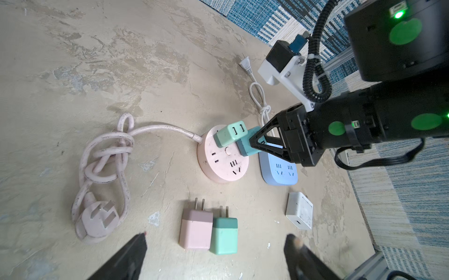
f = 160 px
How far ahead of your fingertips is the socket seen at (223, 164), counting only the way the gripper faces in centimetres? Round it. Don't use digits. Sixteen centimetres.
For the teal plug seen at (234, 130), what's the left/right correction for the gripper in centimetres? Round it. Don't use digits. Right three centimetres.
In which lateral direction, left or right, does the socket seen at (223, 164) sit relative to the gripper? Right.
